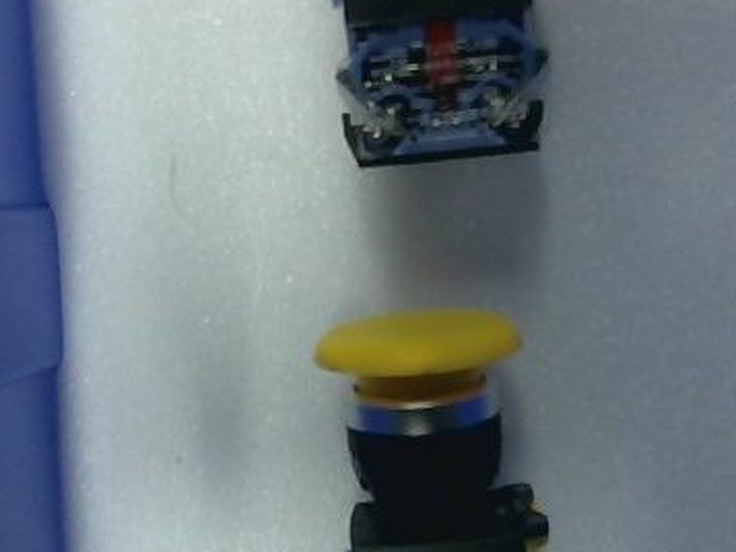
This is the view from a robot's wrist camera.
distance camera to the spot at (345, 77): 0.169 metres
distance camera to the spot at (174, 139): 0.199 metres
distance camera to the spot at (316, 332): 0.201 metres
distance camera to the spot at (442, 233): 0.199 metres
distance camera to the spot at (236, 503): 0.203 metres
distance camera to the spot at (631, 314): 0.199 metres
